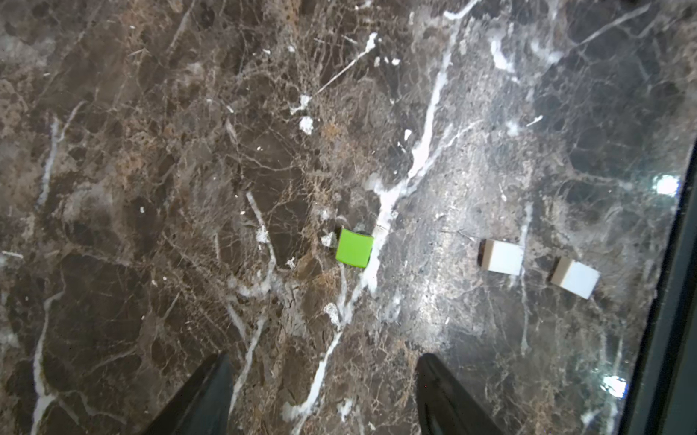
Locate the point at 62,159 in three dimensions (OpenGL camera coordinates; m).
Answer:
(-0.165, 0.031, -0.148)

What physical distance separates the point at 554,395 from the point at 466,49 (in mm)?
196

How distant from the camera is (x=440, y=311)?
17.5 centimetres

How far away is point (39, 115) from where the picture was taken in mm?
146

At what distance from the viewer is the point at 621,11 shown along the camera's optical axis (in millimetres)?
174

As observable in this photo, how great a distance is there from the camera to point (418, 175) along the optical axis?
16.9 cm

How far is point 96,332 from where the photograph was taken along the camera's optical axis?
0.16 metres

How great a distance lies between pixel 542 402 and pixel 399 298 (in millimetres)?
103

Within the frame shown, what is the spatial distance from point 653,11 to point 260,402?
307 millimetres

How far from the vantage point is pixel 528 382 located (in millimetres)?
183

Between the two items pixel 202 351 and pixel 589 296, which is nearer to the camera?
pixel 202 351

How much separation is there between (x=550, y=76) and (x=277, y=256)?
0.599 feet

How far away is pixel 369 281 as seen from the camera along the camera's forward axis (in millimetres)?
170

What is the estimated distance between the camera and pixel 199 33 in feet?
0.50

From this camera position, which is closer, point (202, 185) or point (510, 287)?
point (202, 185)

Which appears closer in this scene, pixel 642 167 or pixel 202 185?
pixel 202 185

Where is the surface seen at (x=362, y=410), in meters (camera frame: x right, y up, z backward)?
(0.007, -0.106, -0.175)

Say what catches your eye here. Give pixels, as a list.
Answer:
- marble tabletop (666, 185)
